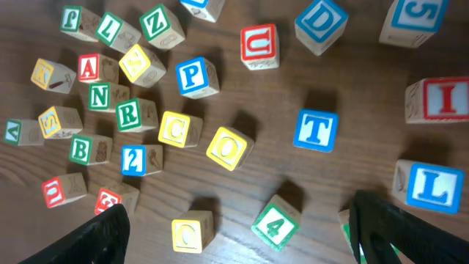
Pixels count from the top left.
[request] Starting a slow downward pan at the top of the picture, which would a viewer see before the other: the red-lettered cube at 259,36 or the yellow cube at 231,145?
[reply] The red-lettered cube.
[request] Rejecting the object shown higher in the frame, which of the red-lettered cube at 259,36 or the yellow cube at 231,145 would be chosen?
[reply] The yellow cube.
